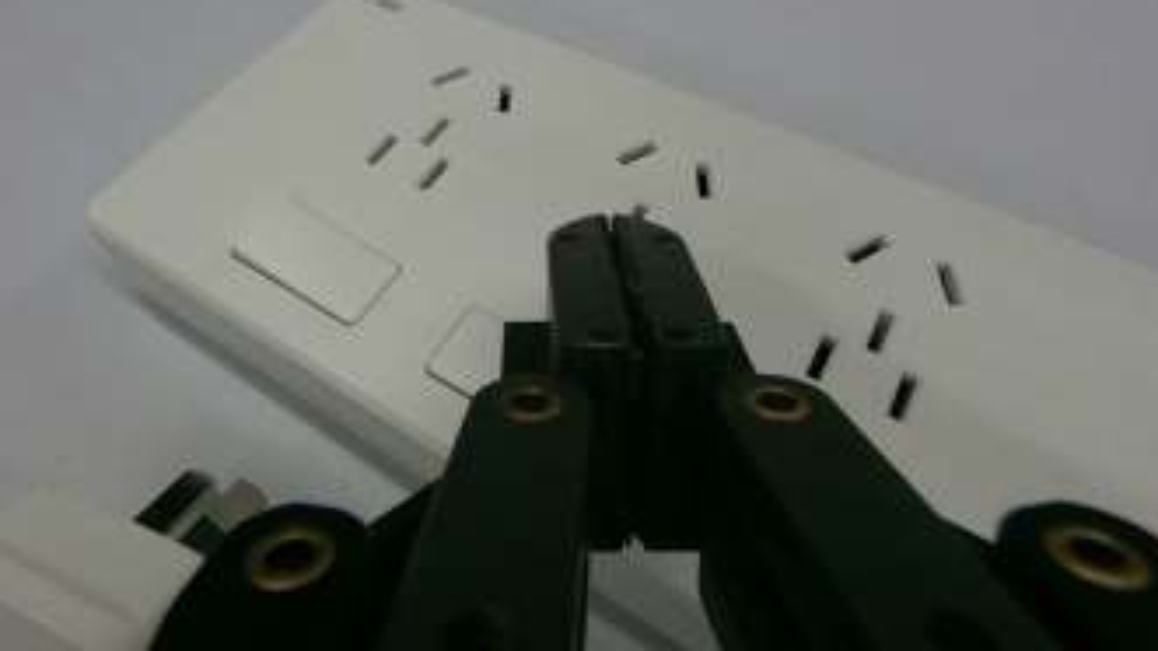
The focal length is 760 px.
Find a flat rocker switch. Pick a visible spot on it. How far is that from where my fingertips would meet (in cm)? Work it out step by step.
Where the fingertips would meet: pixel (604, 274), depth ≈ 11.2 cm
Flat rocker switch: pixel (316, 264), depth ≈ 13.1 cm
Forward = object depth − fingertip depth = 13.1 − 11.2 = 1.9 cm
Right of the fingertips ≈ -4.8 cm
Down from the fingertips ≈ -0.1 cm
Distance = √(forward² + right² + down²) = √(1.9² + (-4.8)² + (-0.1)²) = 5.2 cm
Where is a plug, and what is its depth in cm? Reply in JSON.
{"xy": [68, 575], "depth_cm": 9.4}
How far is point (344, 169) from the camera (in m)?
0.145
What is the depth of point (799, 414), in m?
0.068
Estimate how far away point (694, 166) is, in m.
0.140
